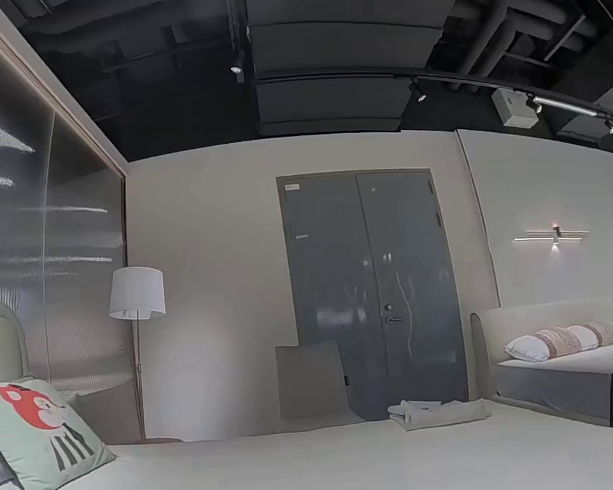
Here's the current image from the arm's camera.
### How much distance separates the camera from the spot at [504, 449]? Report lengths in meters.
0.692 m

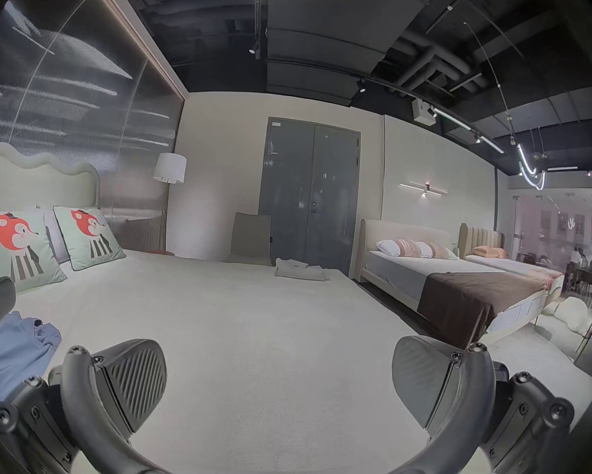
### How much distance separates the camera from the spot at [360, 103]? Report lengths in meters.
2.919 m

